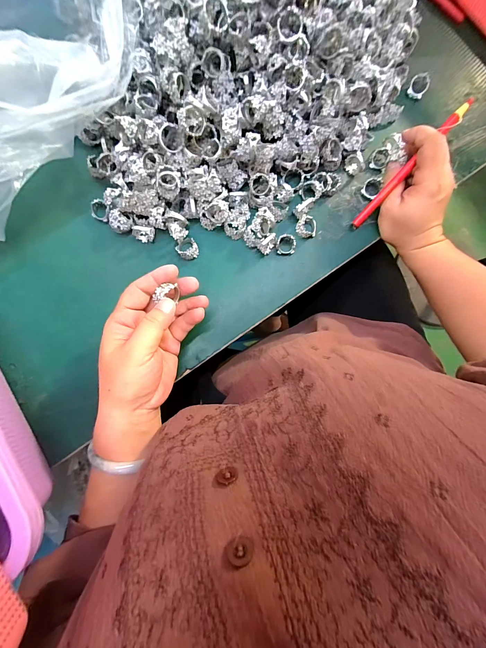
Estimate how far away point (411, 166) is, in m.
0.28
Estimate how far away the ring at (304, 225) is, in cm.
31.2
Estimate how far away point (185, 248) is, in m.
0.30
